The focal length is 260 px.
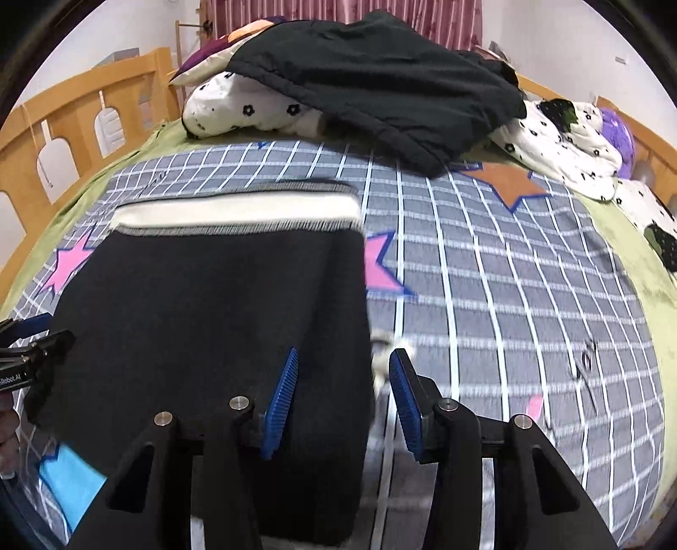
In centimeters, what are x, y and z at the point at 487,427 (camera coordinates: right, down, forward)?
(4.7, 4.6, 6.7)

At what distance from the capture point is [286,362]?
0.353 ft

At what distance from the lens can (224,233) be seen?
176 millimetres

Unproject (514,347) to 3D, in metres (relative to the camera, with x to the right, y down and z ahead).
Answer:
(0.138, 0.048, 0.174)

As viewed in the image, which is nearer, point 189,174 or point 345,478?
point 345,478

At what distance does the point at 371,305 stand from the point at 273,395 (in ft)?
0.425

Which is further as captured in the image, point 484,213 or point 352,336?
point 484,213

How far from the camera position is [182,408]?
11.0cm

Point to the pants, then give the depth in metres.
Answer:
(211, 317), 0.140 metres

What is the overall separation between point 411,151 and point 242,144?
288mm

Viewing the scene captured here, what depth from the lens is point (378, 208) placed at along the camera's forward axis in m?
0.284

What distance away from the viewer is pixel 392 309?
0.200 meters

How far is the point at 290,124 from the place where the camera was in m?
0.442

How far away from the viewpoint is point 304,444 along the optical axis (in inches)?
3.94

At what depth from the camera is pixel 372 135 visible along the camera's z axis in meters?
0.325

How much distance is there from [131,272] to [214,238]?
3.40 inches

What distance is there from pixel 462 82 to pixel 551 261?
29.9 centimetres

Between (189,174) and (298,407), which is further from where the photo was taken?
(189,174)
